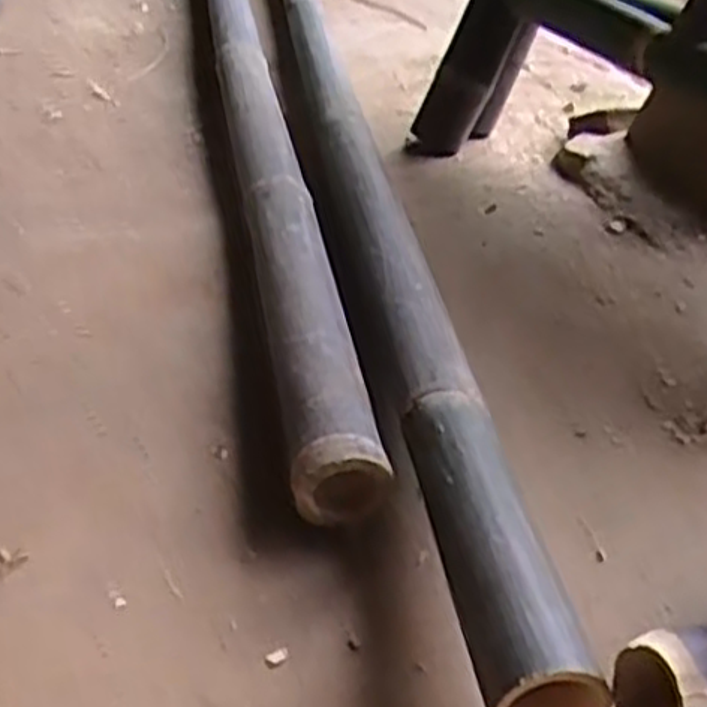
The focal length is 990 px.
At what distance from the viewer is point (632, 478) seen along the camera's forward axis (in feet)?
2.54

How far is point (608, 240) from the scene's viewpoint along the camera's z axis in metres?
1.02

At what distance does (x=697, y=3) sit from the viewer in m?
0.87

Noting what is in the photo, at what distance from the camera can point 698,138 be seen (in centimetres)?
99.2

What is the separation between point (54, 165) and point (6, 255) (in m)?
0.22

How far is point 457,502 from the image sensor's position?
0.62m

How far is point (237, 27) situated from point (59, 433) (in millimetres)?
595

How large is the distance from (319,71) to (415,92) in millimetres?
206

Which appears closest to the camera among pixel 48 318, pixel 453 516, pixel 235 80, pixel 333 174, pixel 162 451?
pixel 453 516

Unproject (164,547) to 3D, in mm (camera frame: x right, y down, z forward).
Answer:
(-131, 134, 696)

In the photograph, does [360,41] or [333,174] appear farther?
[360,41]

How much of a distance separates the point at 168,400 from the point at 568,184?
0.53 m

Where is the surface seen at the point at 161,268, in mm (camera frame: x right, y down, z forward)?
(-182, -80, 939)

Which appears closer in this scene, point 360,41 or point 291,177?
point 291,177

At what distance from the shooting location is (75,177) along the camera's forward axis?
3.690ft

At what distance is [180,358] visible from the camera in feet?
2.80

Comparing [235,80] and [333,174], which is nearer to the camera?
[333,174]

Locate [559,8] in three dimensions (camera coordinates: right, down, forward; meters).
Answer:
(0.226, -0.379, 1.067)

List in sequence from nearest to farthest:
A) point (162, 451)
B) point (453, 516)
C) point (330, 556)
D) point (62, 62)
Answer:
point (453, 516) → point (330, 556) → point (162, 451) → point (62, 62)

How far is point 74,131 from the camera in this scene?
1178 millimetres

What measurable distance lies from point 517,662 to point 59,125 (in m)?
0.90

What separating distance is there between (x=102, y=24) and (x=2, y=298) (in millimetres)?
741

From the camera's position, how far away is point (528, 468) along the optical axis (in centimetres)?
77.7
